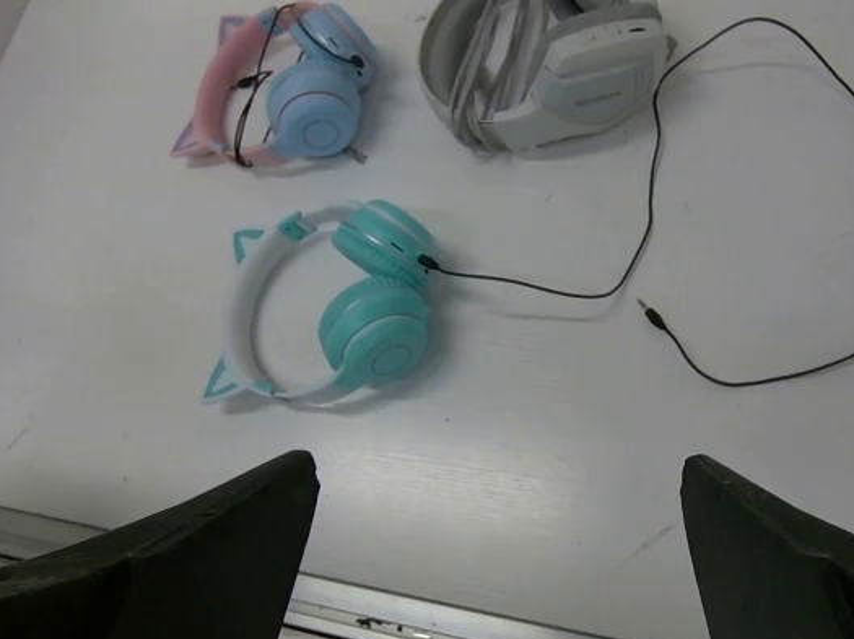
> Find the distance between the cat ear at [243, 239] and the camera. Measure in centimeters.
60.5 cm.
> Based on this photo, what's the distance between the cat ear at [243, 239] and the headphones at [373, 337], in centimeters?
23.1 cm.
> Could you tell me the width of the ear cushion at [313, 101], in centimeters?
8.2 cm.
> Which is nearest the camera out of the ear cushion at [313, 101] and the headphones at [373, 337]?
The headphones.
